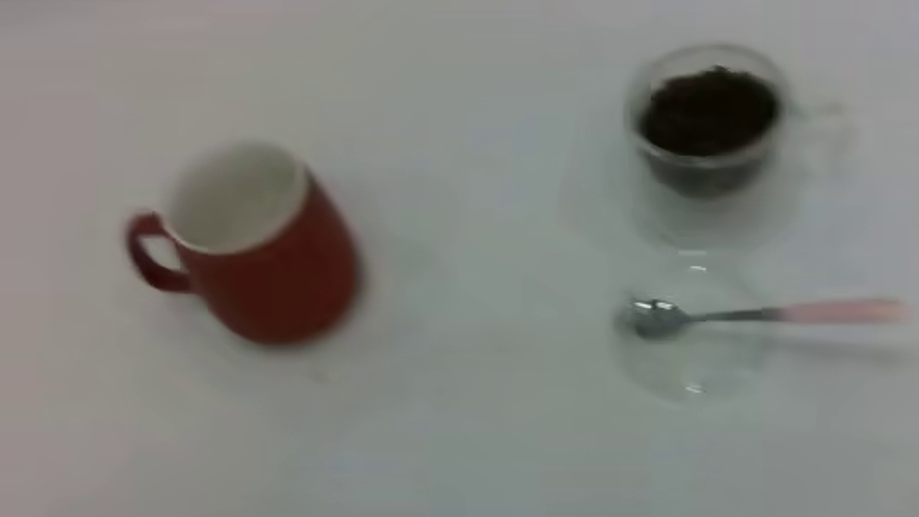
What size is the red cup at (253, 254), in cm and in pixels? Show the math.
Actual span ≈ 10.9 cm
Opposite edges: (182, 175), (322, 331)
Span in the image = √((322 − 182)² + (331 − 175)²) = 210 px
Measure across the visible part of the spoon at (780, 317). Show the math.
Actual span ≈ 14.1 cm
Opposite edges: (627, 319), (904, 317)
Span in the image = √((904 − 627)² + (319 − 317)²) = 277 px
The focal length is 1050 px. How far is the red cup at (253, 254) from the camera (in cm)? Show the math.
Depth = focal length × actual span / span in the image = 1050 × 10.9 / 210 = 54.5 cm
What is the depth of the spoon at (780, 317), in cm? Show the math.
Depth = focal length × actual span / span in the image = 1050 × 14.1 / 277 = 53.4 cm
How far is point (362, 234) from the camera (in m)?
0.62
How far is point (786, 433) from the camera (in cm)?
52.1
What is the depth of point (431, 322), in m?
0.59
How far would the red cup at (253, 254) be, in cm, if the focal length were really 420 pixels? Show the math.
Depth = focal length × actual span / span in the image = 420 × 10.9 / 210 = 21.8 cm
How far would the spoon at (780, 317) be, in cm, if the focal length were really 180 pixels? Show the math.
Depth = focal length × actual span / span in the image = 180 × 14.1 / 277 = 9.2 cm
